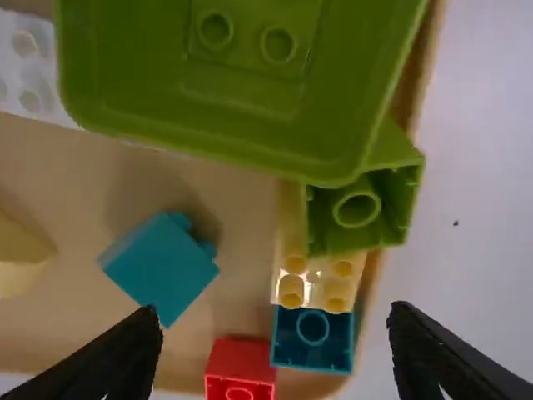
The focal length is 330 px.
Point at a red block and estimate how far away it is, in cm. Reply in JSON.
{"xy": [239, 372], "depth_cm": 14.3}
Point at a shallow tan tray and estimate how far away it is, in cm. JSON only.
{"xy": [86, 187], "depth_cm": 13.1}
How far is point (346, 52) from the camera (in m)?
0.071
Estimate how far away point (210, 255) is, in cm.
12.9
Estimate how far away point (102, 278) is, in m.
0.154
